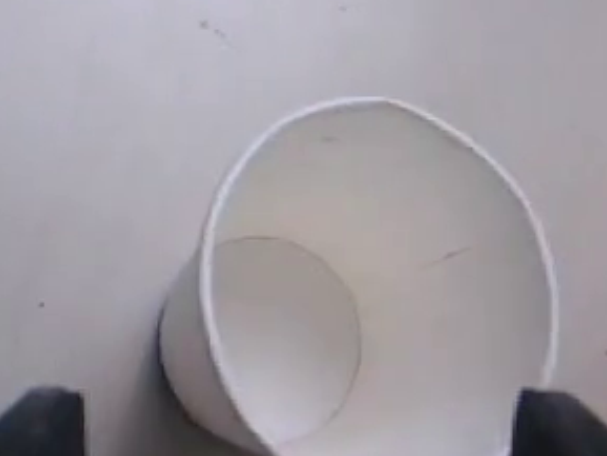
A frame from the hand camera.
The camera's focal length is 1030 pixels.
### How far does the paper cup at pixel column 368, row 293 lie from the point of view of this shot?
266 mm

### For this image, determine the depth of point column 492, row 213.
218 mm

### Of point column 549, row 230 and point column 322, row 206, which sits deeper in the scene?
Point column 549, row 230

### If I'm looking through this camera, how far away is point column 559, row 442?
103 mm

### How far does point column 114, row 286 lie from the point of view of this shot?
264 mm

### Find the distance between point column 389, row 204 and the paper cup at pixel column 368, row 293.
36 mm

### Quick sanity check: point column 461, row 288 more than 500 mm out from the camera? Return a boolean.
False

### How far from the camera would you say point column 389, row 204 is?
238 mm

